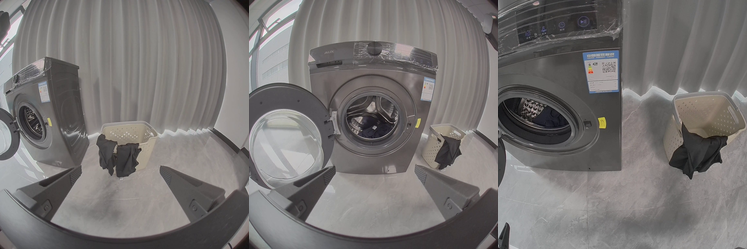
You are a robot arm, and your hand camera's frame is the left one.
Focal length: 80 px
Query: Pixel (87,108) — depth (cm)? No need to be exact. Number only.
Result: 92
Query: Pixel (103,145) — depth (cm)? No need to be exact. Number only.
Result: 44
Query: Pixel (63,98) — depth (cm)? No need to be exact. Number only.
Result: 44
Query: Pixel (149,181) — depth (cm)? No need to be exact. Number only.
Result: 58
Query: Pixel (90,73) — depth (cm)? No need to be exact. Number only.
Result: 79
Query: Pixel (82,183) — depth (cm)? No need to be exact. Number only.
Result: 53
